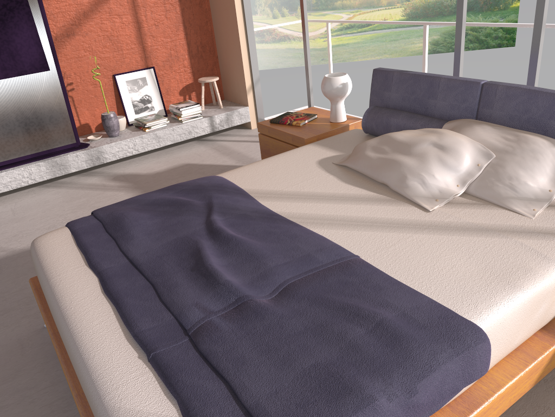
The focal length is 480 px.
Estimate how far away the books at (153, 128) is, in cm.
515.8
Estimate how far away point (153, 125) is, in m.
5.152
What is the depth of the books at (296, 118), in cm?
374.5
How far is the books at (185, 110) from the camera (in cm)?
528.9
